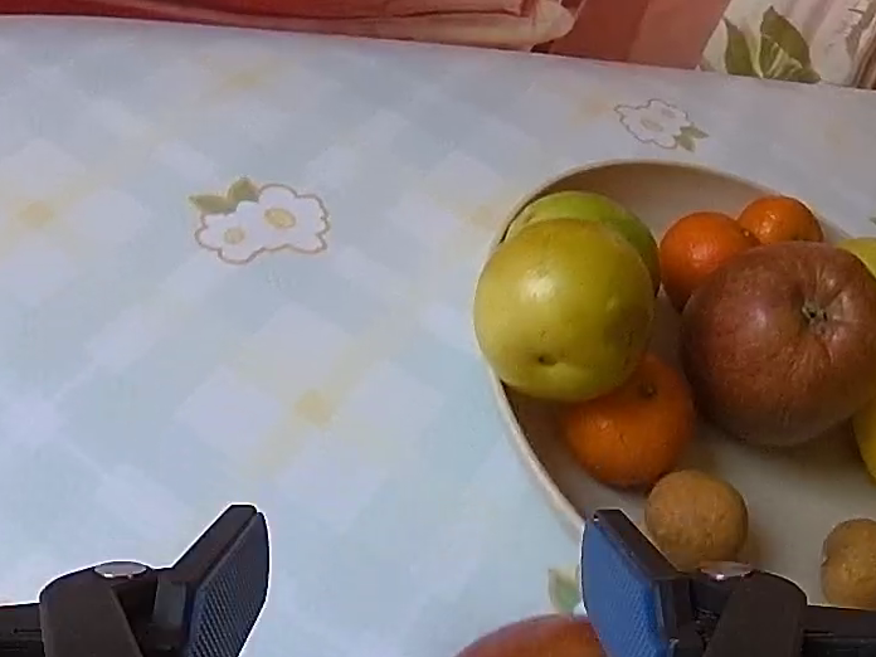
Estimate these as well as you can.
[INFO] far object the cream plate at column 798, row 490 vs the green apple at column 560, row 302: The cream plate
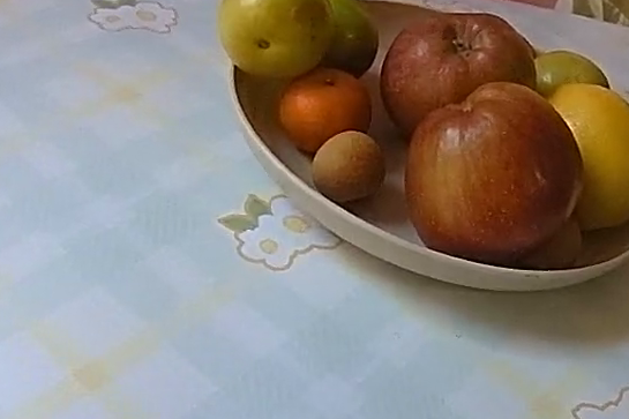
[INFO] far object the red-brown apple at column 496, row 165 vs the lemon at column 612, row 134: The lemon
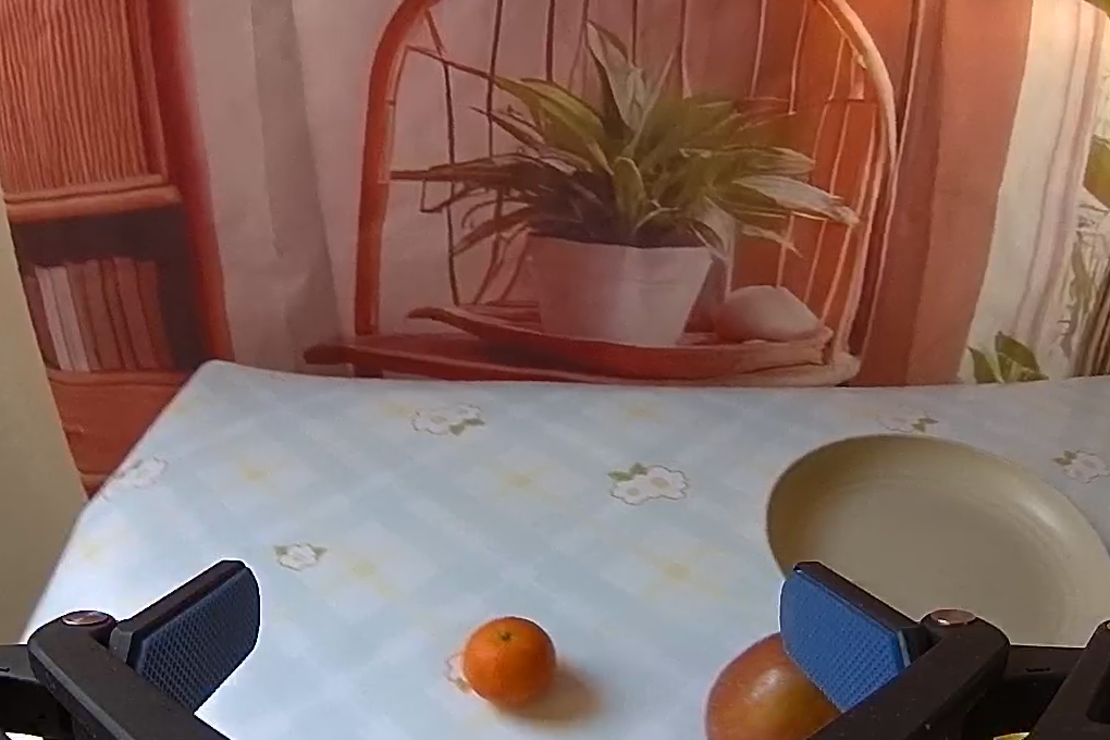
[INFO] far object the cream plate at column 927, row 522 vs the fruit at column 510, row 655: The cream plate
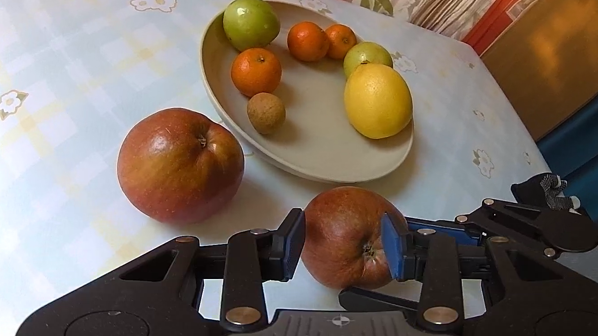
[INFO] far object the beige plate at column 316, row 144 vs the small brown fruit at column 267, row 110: The beige plate
